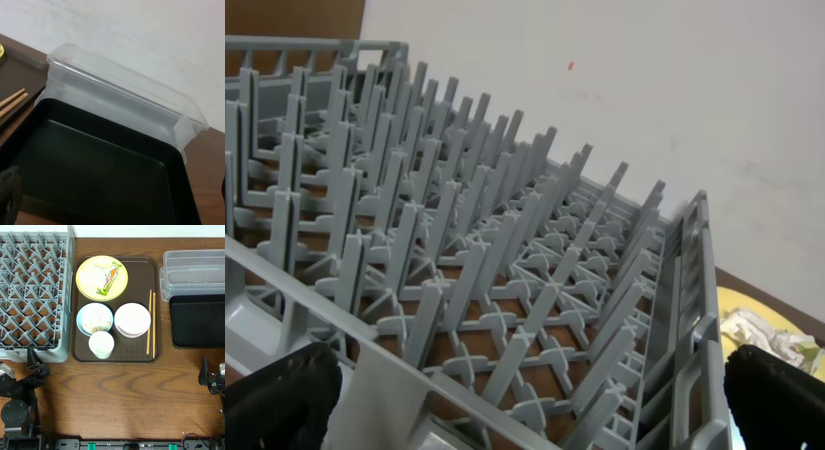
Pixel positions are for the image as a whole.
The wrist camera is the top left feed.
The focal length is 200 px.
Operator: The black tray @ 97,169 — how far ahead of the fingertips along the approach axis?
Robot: 0.180 m
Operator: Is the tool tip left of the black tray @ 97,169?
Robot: no
